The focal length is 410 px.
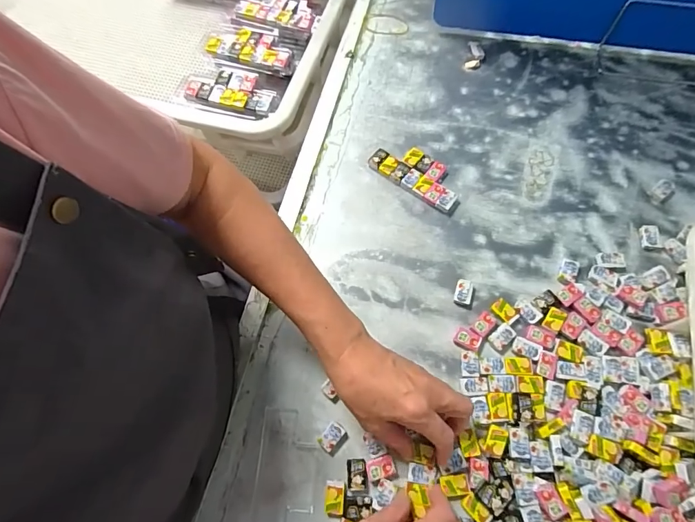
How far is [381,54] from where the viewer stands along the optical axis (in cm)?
60.1

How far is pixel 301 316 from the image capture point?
1.169ft

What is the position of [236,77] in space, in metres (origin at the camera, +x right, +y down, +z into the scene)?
(-0.154, -0.253, 0.564)

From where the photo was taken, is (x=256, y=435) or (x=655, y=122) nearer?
(x=256, y=435)

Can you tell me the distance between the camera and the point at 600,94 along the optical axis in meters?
0.551

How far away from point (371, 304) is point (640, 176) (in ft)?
1.200

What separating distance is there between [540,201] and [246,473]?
1.450 feet

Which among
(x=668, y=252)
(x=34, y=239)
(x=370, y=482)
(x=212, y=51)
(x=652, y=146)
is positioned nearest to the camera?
(x=34, y=239)

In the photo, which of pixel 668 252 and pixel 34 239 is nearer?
pixel 34 239

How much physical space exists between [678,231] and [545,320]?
20.1 cm

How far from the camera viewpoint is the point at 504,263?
463 mm

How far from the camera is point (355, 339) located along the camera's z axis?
0.360m

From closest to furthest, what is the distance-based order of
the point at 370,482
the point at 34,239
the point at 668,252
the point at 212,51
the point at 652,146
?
the point at 34,239
the point at 370,482
the point at 668,252
the point at 652,146
the point at 212,51

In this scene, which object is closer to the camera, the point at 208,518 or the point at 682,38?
the point at 208,518

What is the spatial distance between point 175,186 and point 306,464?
28.3cm

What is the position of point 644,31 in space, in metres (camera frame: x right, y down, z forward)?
(0.393, -0.303, 0.542)

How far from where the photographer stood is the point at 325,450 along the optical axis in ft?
1.294

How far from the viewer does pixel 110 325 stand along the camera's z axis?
0.762 ft

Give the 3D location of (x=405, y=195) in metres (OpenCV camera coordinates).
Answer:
(0.071, -0.081, 0.502)

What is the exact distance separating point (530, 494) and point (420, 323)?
18.0 cm

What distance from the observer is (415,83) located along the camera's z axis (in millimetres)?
575

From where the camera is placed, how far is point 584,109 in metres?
0.543

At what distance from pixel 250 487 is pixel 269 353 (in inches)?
5.03
